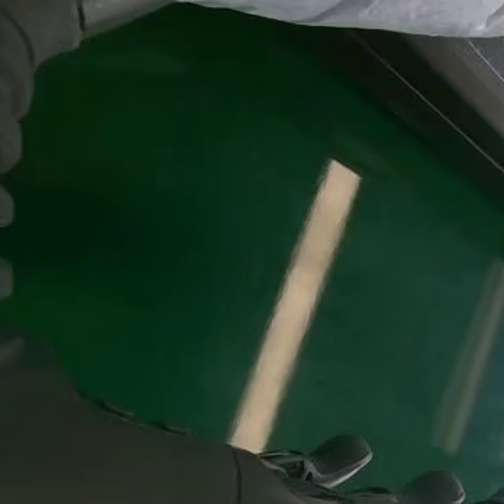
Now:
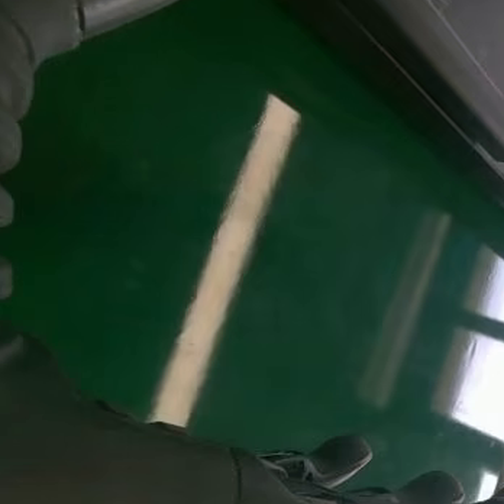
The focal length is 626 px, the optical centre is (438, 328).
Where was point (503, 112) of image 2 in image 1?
out of view
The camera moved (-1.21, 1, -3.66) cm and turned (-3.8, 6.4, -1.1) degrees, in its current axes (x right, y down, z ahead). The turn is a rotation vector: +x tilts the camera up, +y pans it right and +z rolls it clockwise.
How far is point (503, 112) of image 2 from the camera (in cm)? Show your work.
Same point in image 1: out of view, so can't triangulate
Depth by eye ≈ 42.4 cm
